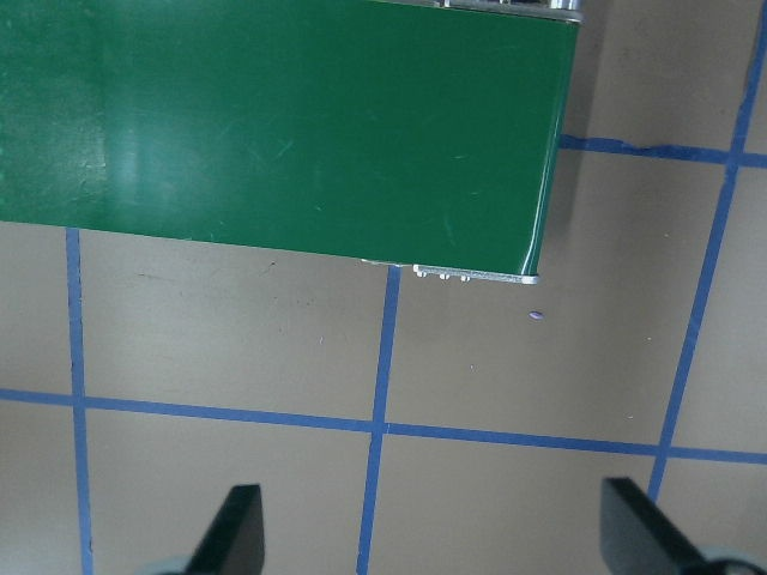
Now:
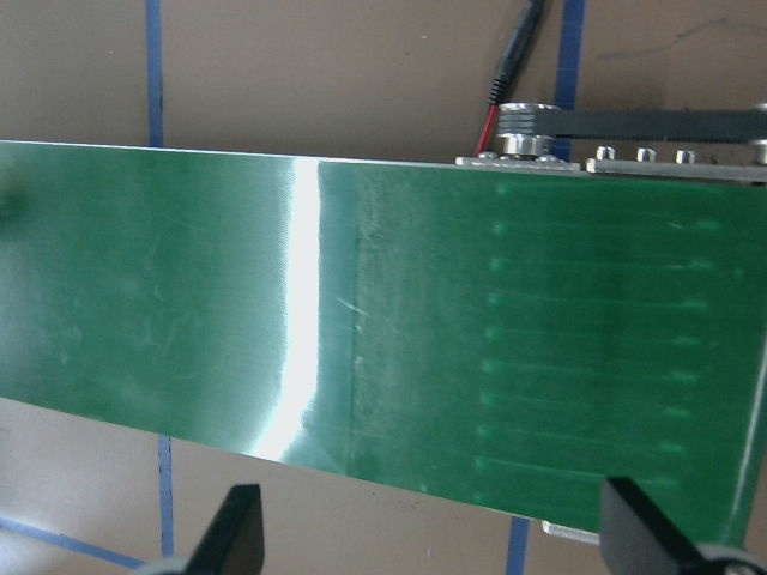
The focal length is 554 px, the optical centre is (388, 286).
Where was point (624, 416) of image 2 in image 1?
[466, 183]
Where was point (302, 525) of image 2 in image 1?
[212, 334]
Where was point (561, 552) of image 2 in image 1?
[420, 325]
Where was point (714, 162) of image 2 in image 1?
[521, 12]
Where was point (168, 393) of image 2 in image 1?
[104, 193]
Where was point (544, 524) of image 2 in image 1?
[414, 266]
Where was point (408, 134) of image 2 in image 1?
out of view
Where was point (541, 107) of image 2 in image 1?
out of view
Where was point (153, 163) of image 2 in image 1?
out of view
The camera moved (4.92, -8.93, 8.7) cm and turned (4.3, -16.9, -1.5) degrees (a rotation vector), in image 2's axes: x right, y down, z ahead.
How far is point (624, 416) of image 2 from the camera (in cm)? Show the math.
Match in image 1: (466, 183)
Lens distortion: small
Corrected for the turn = (466, 183) rotated by (-4.3, 16.9, 1.5) degrees = (646, 223)
Disparity in y = 223 - 416 = -193 px
Pixels from centre = 223 - 286 = -63 px
Depth = (focal length · move down - pixels from centre · move ahead) / disparity = (554 · (-8.93) - (-63) · 8.7) / (-193) = (-4947.22 - (-548.1)) / (-193) = -4399.12 / (-193) = 22.8 cm
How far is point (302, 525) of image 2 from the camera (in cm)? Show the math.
Match in image 1: (212, 334)
Lens distortion: small
Corrected for the turn = (212, 334) rotated by (-4.3, 16.9, 1.5) degrees = (379, 371)
Disparity in y = 371 - 525 = -154 px
Pixels from centre = 371 - 286 = 85 px
Depth = (focal length · move down - pixels from centre · move ahead) / disparity = (554 · (-8.93) - 85 · 8.7) / (-154) = (-4947.22 - 739.5) / (-154) = -5686.72 / (-154) = 36.9 cm
